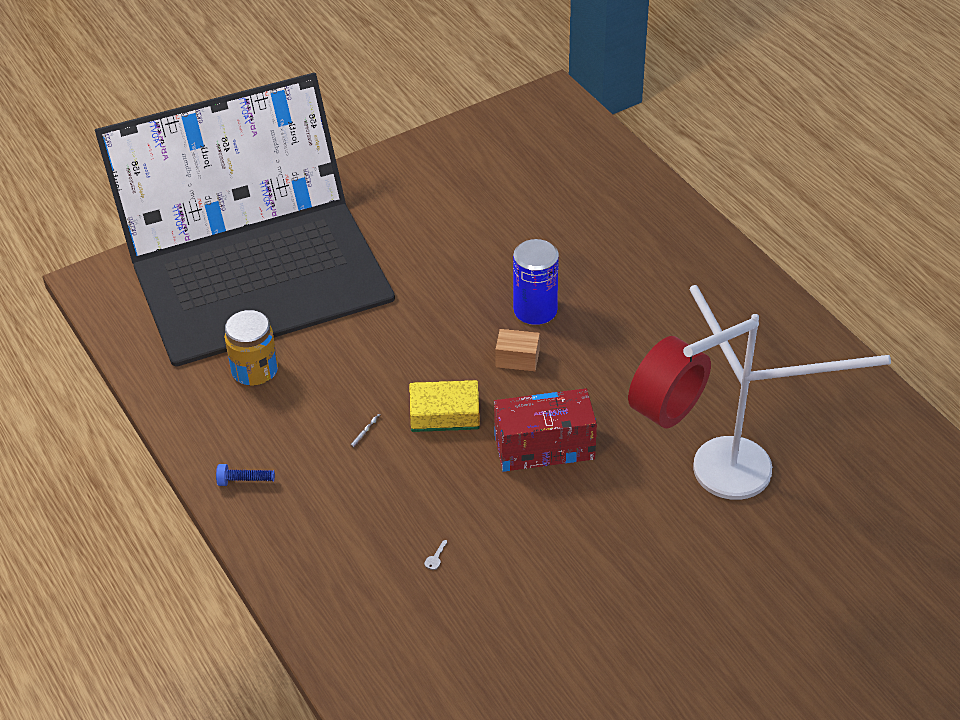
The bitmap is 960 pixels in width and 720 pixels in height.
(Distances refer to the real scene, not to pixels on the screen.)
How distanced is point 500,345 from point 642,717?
2.037 feet

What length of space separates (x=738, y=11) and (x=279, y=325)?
8.034 ft

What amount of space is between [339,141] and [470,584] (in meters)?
2.194

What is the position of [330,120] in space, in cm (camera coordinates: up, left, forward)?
(61.7, 38.5, 417.6)

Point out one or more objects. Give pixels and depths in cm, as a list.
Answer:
- key [435, 558]: 214.9 cm
- can [535, 281]: 237.6 cm

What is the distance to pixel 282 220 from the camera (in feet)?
8.532

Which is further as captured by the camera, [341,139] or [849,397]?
[341,139]

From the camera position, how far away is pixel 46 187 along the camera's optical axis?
13.169 feet

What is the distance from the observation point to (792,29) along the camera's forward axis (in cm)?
441.2

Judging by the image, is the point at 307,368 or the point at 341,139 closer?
the point at 307,368

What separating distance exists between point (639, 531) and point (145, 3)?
114.63 inches

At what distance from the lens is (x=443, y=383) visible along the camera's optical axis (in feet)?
7.604

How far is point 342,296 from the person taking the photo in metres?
2.480

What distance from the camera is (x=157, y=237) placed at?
254.0cm

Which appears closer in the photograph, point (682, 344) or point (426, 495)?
point (682, 344)

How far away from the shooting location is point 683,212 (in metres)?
2.616

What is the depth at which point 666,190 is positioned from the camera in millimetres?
2653

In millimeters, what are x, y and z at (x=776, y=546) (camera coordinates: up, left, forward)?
(-248, -394, 2156)
